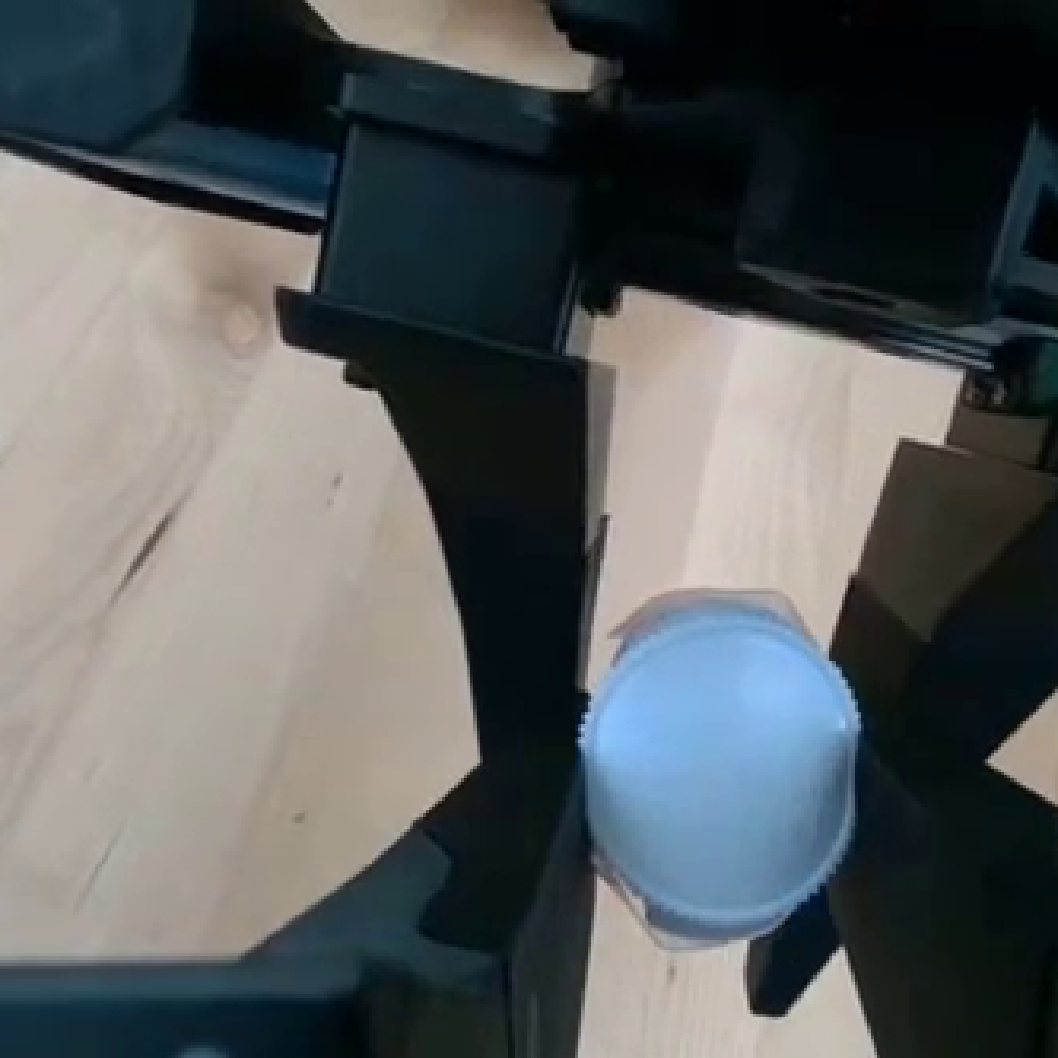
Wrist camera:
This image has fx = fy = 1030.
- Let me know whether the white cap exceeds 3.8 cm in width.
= No
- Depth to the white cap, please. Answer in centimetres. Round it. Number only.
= 9
